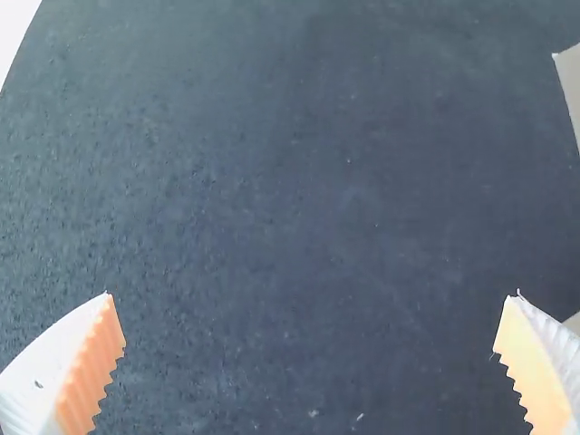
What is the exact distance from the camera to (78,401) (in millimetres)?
94

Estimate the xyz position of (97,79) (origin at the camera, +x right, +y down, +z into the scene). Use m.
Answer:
(-0.180, -0.123, 0.366)

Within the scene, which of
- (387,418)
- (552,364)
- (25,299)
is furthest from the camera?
(25,299)

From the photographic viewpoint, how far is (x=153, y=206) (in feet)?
1.03

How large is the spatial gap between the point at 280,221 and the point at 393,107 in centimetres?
11.8

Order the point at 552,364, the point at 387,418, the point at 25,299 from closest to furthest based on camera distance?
the point at 552,364
the point at 387,418
the point at 25,299

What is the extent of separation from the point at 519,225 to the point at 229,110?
0.21 meters

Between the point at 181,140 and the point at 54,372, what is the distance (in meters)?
0.26

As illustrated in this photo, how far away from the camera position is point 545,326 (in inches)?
4.28

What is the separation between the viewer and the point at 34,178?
0.33 metres

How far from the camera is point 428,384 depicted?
263 mm

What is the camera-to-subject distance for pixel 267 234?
0.30 meters

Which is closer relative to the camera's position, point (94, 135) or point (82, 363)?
point (82, 363)

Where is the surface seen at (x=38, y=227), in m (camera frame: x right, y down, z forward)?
(-0.197, 0.001, 0.309)

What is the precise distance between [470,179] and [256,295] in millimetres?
158

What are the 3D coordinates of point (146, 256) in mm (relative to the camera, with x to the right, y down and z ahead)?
(-104, 19, 299)

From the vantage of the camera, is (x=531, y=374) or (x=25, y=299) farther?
(x=25, y=299)

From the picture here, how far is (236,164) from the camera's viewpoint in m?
0.33

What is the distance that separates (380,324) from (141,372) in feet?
0.47

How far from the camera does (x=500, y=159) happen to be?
0.32m

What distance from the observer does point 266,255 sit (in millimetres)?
298

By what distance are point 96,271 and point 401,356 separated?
0.20 m

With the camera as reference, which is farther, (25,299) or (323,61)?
(323,61)
